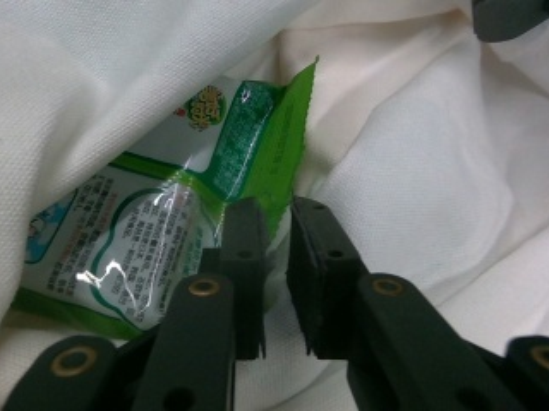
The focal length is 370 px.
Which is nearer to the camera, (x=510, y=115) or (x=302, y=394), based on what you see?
(x=302, y=394)

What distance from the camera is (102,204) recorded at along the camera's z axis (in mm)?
110

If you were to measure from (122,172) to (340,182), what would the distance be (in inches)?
2.66

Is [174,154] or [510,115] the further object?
[510,115]

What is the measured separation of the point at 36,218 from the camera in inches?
4.06

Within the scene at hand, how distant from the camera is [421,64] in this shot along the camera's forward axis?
170mm

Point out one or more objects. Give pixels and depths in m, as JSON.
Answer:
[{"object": "green snack packet", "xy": [158, 249], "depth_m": 0.108}]

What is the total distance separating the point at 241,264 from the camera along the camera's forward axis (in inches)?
2.93

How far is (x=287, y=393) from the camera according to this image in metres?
0.094

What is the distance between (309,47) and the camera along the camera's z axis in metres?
0.161

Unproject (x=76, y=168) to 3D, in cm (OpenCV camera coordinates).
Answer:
(-4.8, -0.9, 8.6)

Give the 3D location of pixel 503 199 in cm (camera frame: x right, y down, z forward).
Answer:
(7.8, -0.2, 13.5)

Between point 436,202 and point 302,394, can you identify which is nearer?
point 302,394

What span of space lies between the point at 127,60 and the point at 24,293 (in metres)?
0.071

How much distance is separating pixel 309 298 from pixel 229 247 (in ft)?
0.066

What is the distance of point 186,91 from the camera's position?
0.332 ft

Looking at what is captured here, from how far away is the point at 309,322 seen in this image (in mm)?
81

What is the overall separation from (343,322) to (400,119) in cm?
7.4
